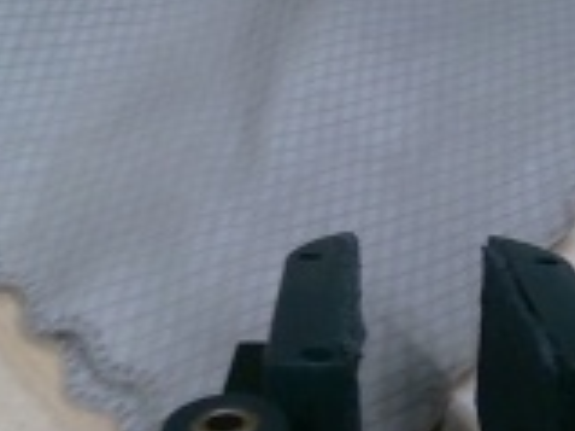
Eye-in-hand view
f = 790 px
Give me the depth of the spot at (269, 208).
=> Estimated at 13.8 cm.
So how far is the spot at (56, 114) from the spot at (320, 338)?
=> Somewhere around 9.6 cm.
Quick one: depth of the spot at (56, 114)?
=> I'd say 15.4 cm.
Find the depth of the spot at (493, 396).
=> It's about 8.8 cm away.
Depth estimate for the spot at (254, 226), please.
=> It's 13.6 cm away.
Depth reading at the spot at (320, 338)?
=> Roughly 7.6 cm.
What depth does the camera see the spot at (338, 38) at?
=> The depth is 15.8 cm.
